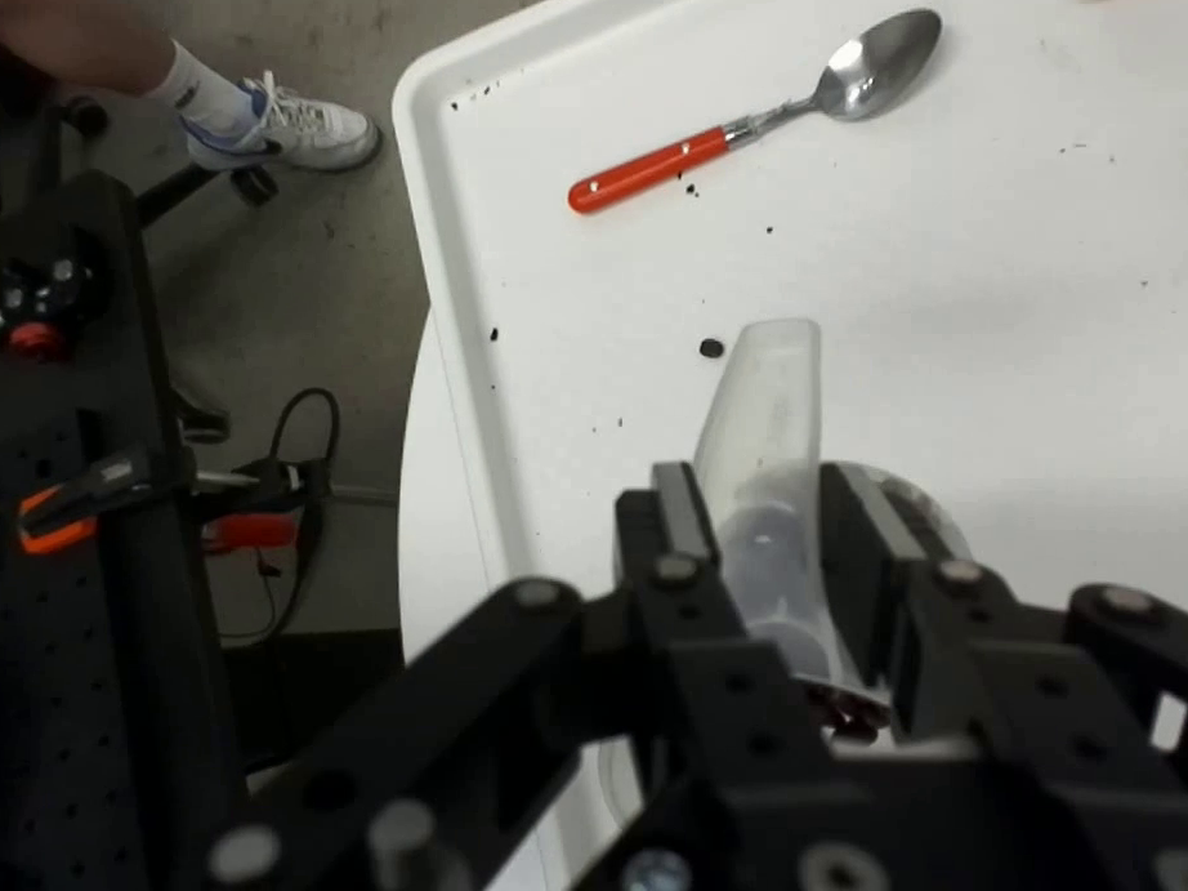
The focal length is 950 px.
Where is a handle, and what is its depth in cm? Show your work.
Location: (617, 183)
Edges: (569, 204), (725, 138)
Span in pixels = sqrt((725 - 569)^2 + (204 - 138)^2) = 169 px
Physical span: about 8.5 cm
Distance from the camera = focal length * physical span / span in pixels = 950 * 8.5 / 169 = 47.8 cm
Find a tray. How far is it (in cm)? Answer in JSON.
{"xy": [1122, 379], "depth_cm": 40.3}
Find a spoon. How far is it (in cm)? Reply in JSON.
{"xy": [875, 63], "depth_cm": 44.2}
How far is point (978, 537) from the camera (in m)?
0.411
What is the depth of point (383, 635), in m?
0.735
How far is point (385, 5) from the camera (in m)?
1.475
